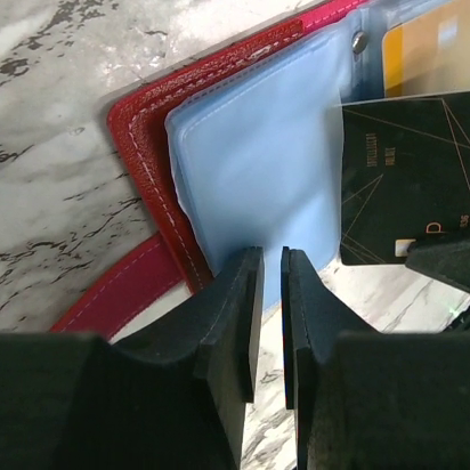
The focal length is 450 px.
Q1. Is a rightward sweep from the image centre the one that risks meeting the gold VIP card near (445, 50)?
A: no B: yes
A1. B

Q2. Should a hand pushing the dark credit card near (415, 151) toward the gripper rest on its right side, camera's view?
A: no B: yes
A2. B

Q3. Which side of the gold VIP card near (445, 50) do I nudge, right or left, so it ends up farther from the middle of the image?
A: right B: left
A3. B

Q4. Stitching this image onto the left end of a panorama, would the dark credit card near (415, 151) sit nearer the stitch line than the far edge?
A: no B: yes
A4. B

